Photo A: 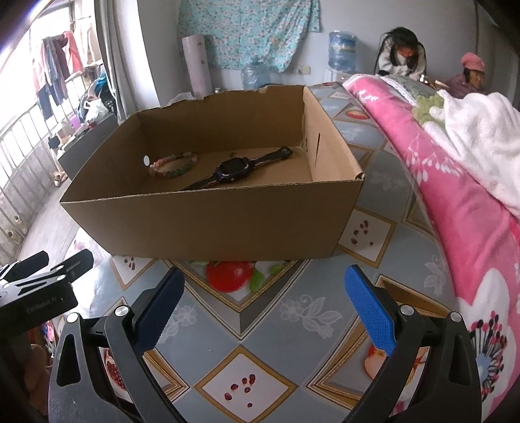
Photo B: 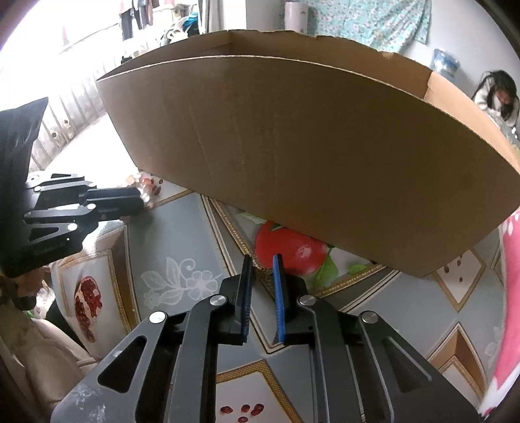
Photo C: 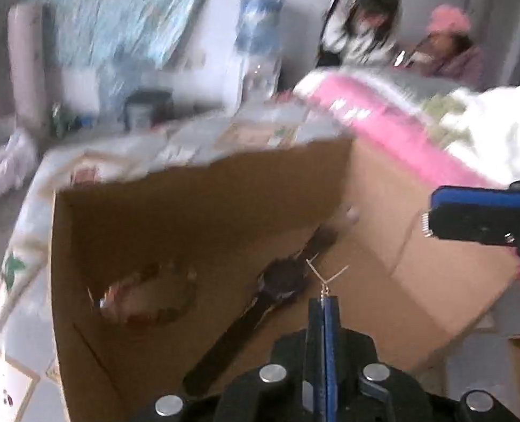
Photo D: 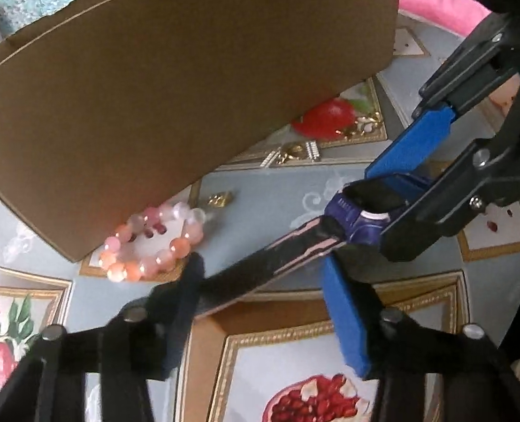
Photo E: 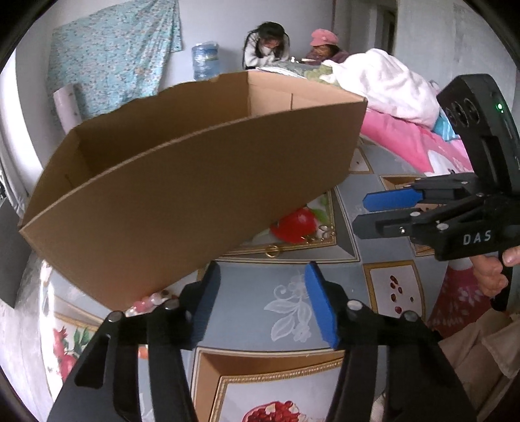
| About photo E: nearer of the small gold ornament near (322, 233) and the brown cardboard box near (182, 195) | the brown cardboard box |
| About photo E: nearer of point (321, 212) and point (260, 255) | point (260, 255) |
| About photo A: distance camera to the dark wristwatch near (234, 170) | 27.4 cm |
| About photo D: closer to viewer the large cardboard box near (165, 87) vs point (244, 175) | the large cardboard box near (165, 87) |
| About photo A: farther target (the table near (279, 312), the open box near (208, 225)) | the table |
